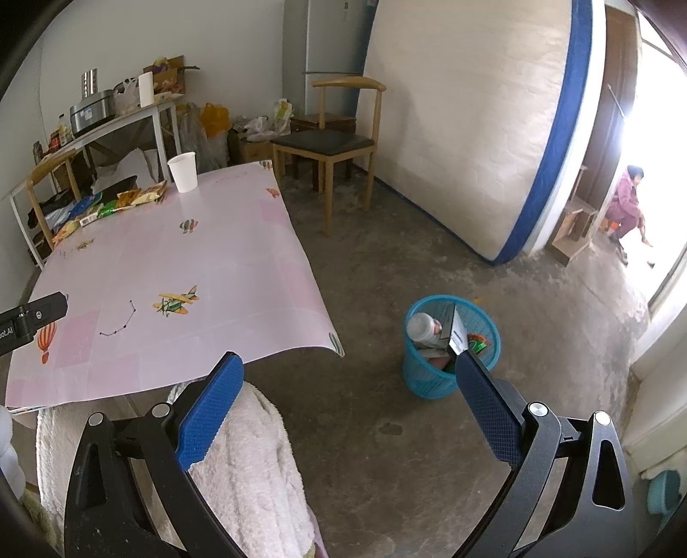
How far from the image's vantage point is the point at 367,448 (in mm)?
567

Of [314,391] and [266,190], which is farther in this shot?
[314,391]

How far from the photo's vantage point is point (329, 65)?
1.438m

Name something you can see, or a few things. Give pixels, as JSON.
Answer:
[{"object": "round blue plastic mesh wastebasket", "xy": [451, 344]}]

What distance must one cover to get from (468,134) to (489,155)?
151 millimetres

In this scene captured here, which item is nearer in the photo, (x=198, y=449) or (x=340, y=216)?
(x=198, y=449)

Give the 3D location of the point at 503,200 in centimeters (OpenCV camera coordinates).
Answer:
(65.4, -35.5, 96.6)

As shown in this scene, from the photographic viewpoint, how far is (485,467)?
1.684 feet

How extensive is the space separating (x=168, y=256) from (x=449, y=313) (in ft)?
2.000

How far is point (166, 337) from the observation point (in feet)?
0.773

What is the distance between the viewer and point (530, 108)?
0.690 m

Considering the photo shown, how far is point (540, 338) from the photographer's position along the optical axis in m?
0.831

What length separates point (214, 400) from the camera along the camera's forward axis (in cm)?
8.0

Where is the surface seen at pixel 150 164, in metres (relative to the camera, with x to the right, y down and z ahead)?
(-1.348, -0.791, 1.243)

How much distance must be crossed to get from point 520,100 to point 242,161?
5.607ft

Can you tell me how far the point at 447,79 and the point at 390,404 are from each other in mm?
1415

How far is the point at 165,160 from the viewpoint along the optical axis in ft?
3.039

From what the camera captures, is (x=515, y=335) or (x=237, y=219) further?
(x=515, y=335)
